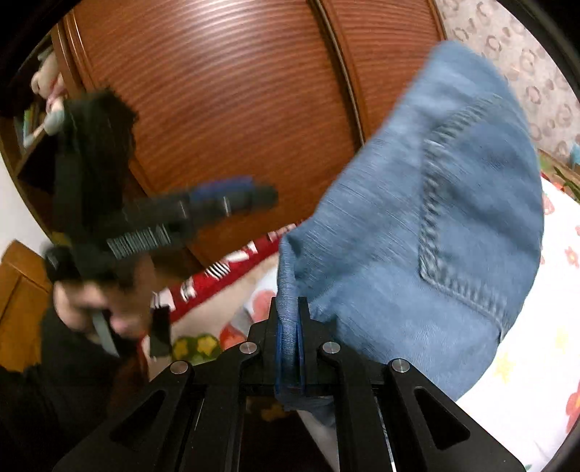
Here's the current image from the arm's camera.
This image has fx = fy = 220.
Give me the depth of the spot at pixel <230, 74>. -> 45.3 cm
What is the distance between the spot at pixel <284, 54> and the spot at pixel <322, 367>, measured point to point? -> 70.6 cm
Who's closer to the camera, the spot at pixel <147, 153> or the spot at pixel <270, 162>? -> the spot at pixel <147, 153>
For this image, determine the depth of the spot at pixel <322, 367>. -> 7.4 cm
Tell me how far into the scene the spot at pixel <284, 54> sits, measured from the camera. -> 46.1 cm
